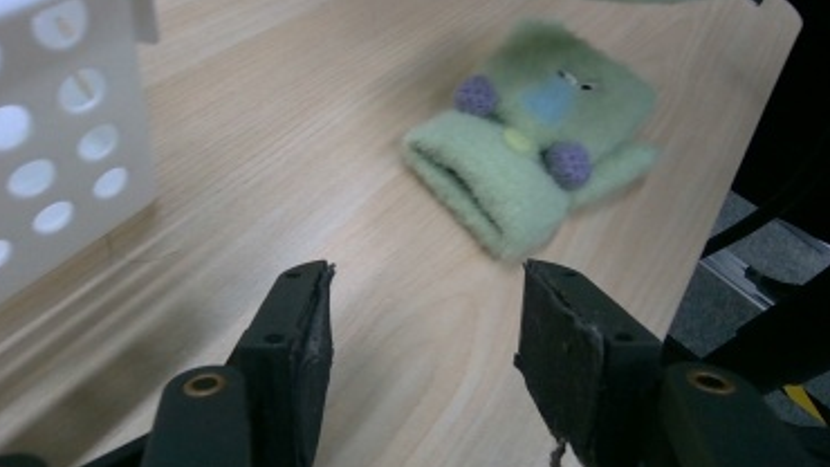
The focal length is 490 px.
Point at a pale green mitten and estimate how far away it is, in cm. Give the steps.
Pixel: (517, 156)
Opposite edges: (475, 74), (596, 198)
Apparent span = sqrt((596 - 475)^2 + (198 - 74)^2) = 173 px
True span: about 6.4 cm
Distance from the camera = focal length * true span / apparent span = 490 * 6.4 / 173 = 18.1 cm
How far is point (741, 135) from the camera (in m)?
0.253
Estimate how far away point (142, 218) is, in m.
0.141
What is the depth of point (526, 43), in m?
0.194
